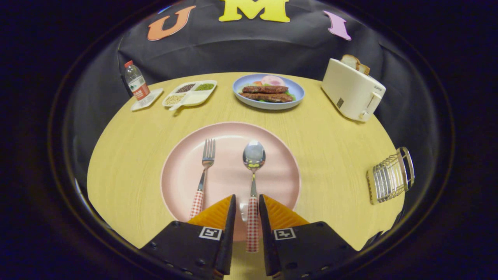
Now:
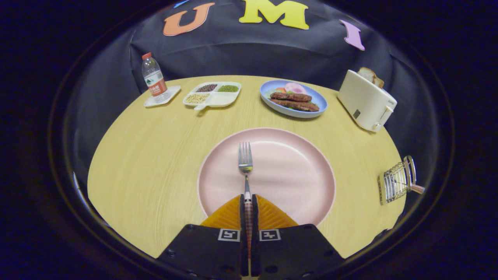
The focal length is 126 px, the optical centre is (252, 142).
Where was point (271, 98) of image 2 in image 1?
[242, 93]
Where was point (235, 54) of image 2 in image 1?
[215, 53]
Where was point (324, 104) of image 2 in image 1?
[301, 94]
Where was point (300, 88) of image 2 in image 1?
[279, 80]
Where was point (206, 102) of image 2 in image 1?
[181, 101]
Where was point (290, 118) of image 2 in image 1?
[261, 110]
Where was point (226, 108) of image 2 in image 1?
[199, 106]
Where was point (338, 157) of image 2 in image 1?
[314, 149]
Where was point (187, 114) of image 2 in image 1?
[165, 114]
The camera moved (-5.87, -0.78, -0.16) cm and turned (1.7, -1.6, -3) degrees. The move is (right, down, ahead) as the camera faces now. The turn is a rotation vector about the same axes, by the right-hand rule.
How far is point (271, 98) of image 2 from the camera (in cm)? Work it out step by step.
In image 1: (242, 93)
Lens distortion: too large to triangulate
Estimated depth: about 31.1 cm
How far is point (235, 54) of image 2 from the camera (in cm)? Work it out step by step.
In image 1: (215, 53)
Lens distortion: too large to triangulate
Estimated depth: about 46.1 cm
